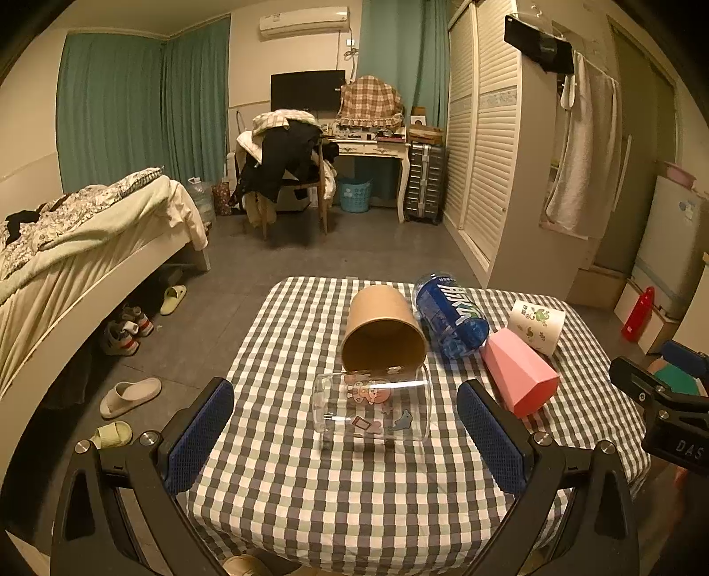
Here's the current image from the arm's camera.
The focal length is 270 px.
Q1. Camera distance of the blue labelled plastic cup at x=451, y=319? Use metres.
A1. Approx. 0.295 metres

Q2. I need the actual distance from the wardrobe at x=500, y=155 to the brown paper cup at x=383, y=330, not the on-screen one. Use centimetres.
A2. Approx. 145.6 centimetres

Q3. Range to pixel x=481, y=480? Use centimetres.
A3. Approx. 18.6 centimetres

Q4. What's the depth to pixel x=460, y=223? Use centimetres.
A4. Approx. 189.2 centimetres

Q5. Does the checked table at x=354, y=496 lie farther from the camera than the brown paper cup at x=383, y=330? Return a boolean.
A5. False

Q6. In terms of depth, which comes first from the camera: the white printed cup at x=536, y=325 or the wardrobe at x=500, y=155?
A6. The white printed cup

